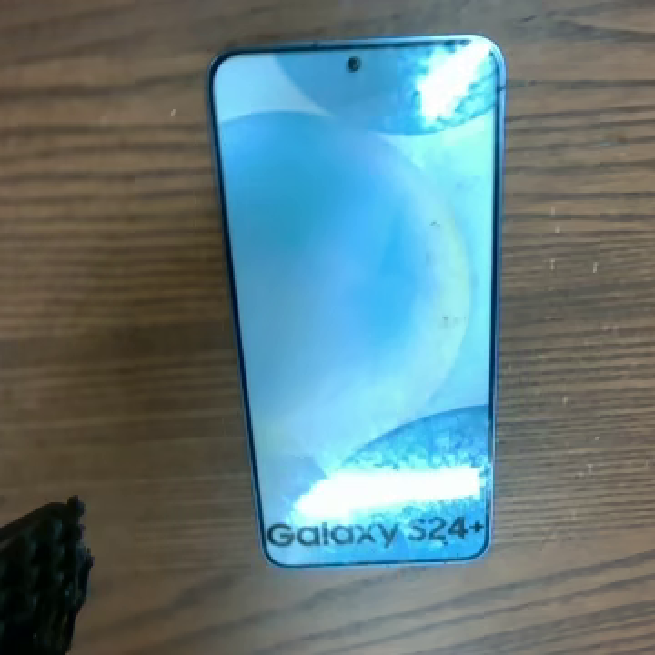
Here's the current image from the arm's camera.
Along the gripper's pointing direction, the phone located at [357, 120] lies ahead of the fingertips by 3.5 inches.
Lining my fingers up with the phone located at [357, 120] takes a sideways move of 0.1 inches to the left.
